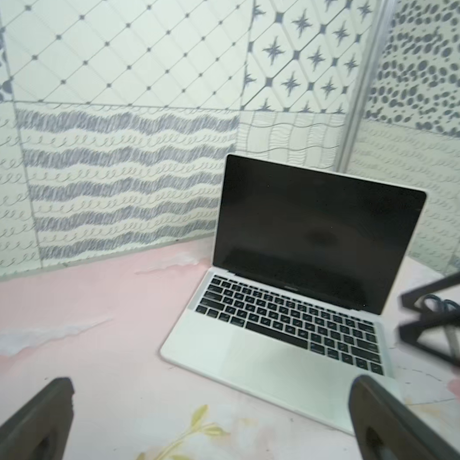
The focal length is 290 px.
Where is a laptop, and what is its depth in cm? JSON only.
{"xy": [279, 325], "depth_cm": 46.0}
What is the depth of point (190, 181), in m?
0.648
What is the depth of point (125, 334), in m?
0.427
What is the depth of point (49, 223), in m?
0.528
